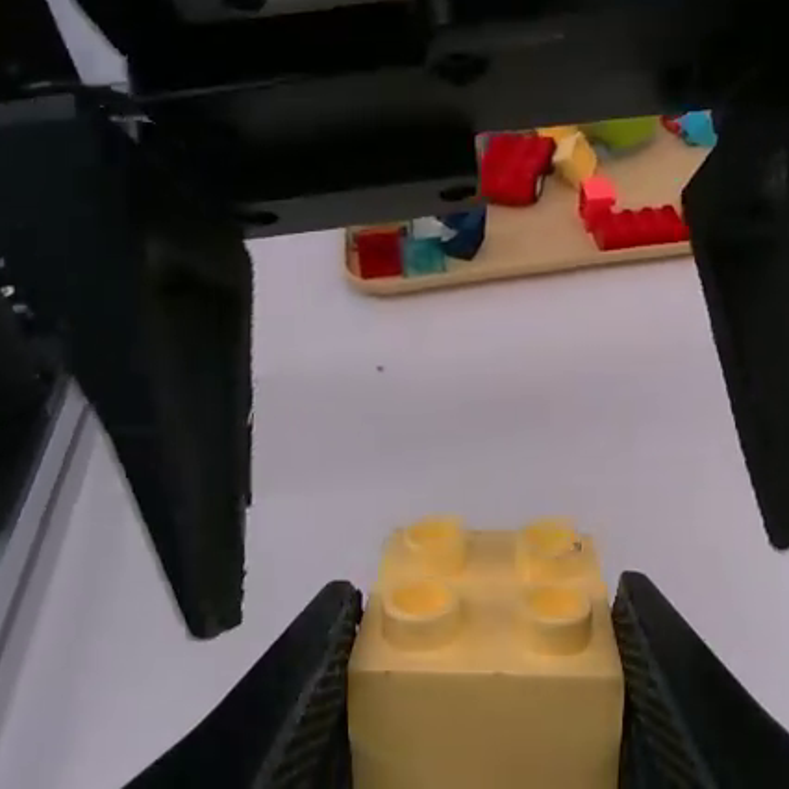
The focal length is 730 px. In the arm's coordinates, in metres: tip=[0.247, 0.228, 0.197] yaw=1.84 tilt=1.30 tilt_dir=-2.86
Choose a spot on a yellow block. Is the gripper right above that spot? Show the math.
Yellow block: at (484, 660)
Spot straight below the gripper: (489, 619)
Offset right in the image ≈ 0.000 m
Offset up in the image ≈ -0.009 m
Image right, in the arm's axes = (cos(yaw), sin(yaw)) = (cos(1.84), sin(1.84)) = (-0.266, 0.964)
Image up, in the arm's axes = (-sin(yaw), cos(yaw)) = (-0.964, -0.266)
Move = offset right · image right + offset up · image up = 0.000 · (-0.266, 0.964) + (-0.009) · (-0.964, -0.266) = (0.009, 0.002) m
Goal = tip + move = (0.247, 0.228) + (0.009, 0.002) = (0.256, 0.230) m
Length of the move = √(0.009² + 0.002²) = 0.009 m
Lined up (within 0.02 m)? 0.009 < 0.02, so yes
